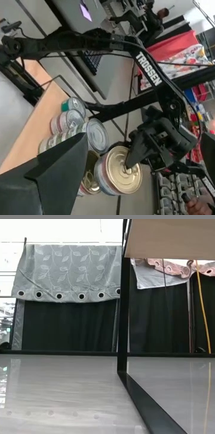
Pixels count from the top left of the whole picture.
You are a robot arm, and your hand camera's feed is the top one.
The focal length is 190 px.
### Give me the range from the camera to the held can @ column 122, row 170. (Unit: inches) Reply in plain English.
Estimated at 14.6 inches.

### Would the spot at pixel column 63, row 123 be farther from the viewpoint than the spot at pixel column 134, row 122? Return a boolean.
False

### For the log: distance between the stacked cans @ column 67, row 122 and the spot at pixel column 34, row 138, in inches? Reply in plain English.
Best guess: 3.6 inches.

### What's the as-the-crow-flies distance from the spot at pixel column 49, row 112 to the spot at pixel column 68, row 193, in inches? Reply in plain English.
Close to 21.2 inches.

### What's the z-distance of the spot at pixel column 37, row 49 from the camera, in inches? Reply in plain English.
Roughly 23.3 inches.

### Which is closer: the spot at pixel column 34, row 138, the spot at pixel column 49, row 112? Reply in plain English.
The spot at pixel column 34, row 138 sits closer.

